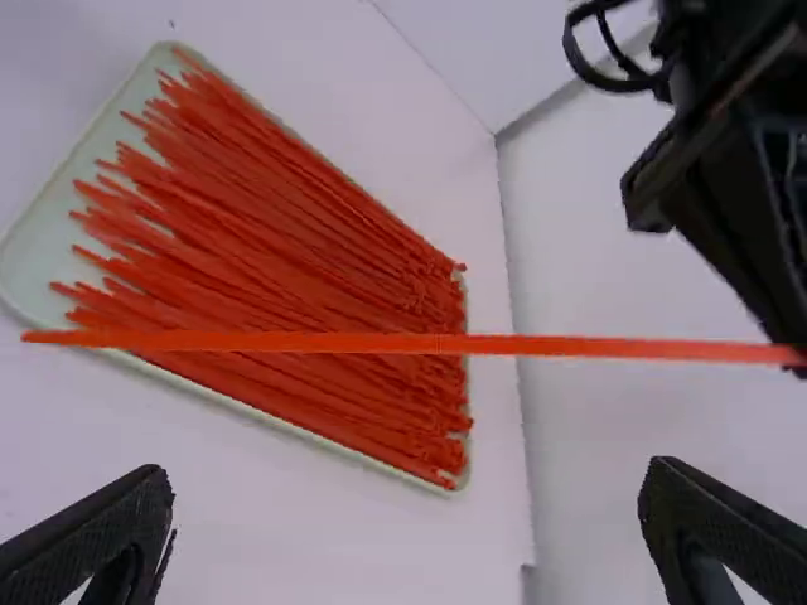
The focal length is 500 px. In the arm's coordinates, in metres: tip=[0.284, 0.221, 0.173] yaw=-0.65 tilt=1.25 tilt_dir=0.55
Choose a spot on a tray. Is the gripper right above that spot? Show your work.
Tray: at (38, 271)
Spot straight below the gripper: (48, 585)
Gap right in the image ≈ -0.058 m
Gap up in the image ≈ 0.136 m
Image right, in the arm's axes = (cos(yaw), sin(yaw)) = (cos(-0.65), sin(-0.65)) = (0.796, -0.605)
Image up, in the arm's axes = (-sin(yaw), cos(yaw)) = (0.605, 0.796)
Move = gap right × image right + gap up × image up = -0.058 × (0.796, -0.605) + 0.136 × (0.605, 0.796) = (0.036, 0.143) m
Target = tip + move = (0.284, 0.221) + (0.036, 0.143) = (0.320, 0.364) m
Distance to move = √(0.036² + 0.143²) = 0.147 m
Lined up (within 0.02 m)? 0.147 ≥ 0.02, so no
